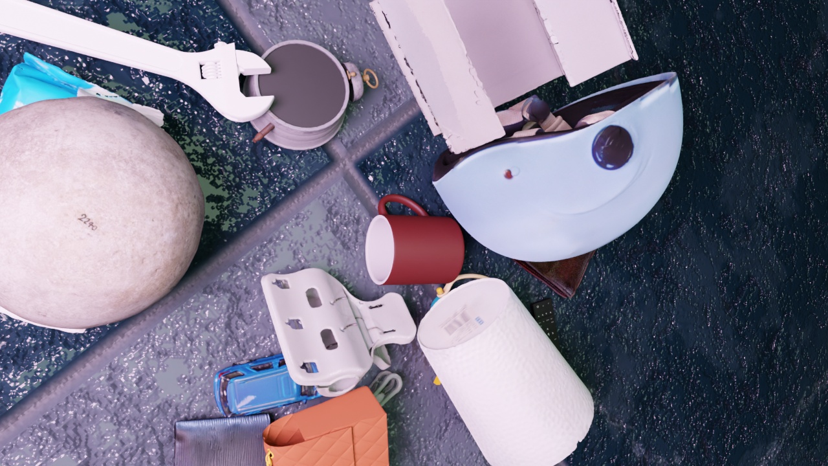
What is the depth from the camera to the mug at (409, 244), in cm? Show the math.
Edge pixels: (365, 241), (464, 240)
Real size parallel to the image plane ≈ 10.6 cm
Size in pixels = √((464 − 365)² + (241 − 240)²) = 99 px
Focal length ≈ 590 px
Depth = focal length × real size / size in pixels = 590 × 10.6 / 99 = 63.2 cm
